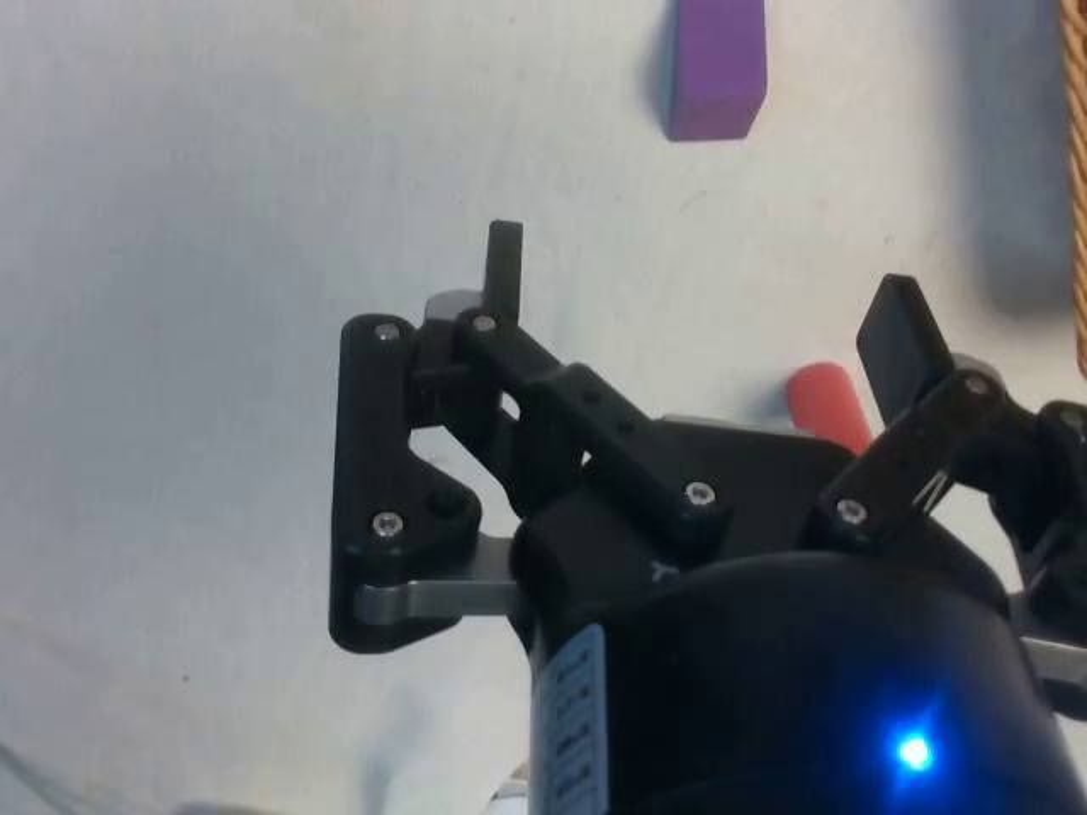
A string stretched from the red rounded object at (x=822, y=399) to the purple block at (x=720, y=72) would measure 14.7 cm.
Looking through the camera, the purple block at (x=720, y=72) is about 34.4 cm away.
